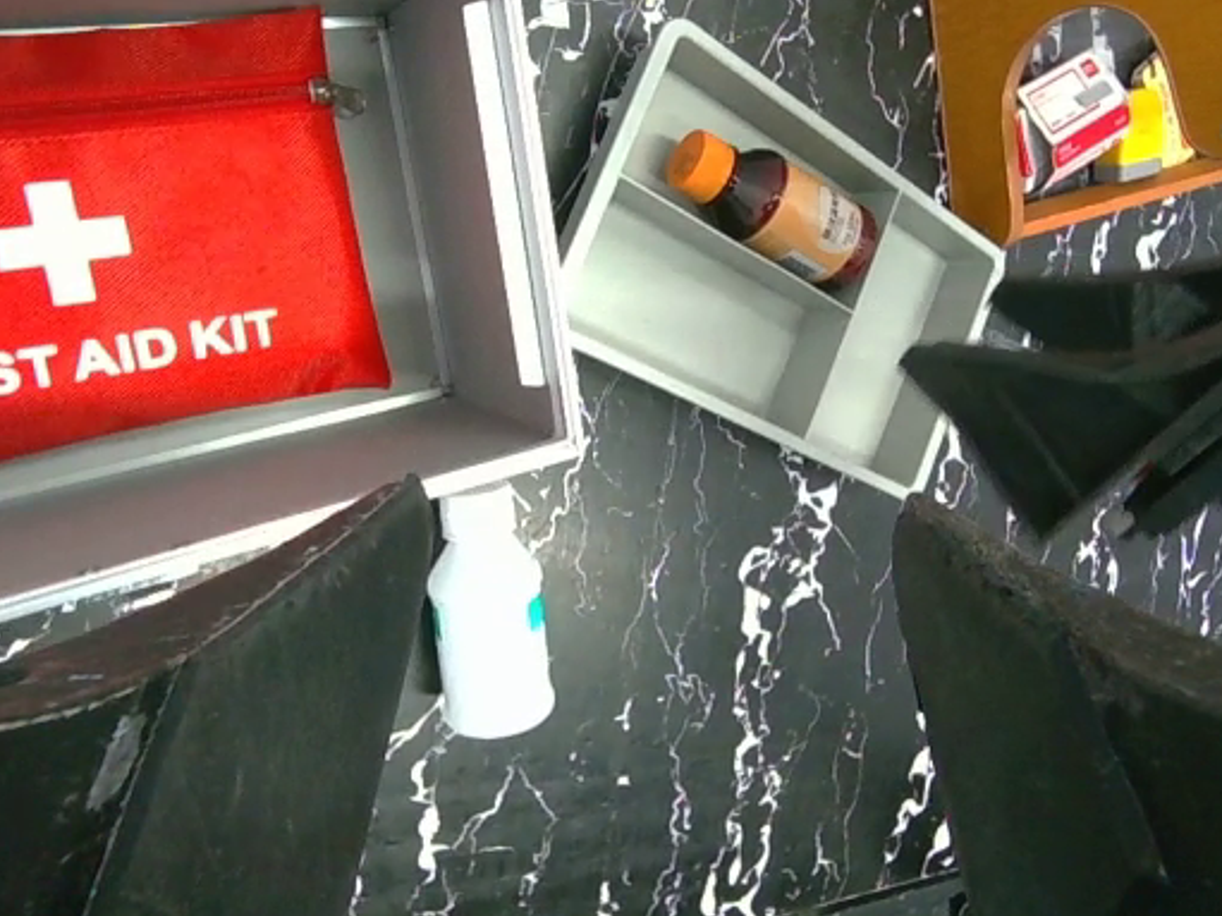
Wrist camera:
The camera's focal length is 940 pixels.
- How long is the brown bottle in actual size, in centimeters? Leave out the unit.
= 10.5
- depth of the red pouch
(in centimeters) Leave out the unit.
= 29.0
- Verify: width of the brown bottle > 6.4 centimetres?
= no
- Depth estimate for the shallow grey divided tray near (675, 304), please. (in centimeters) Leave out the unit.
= 43.8
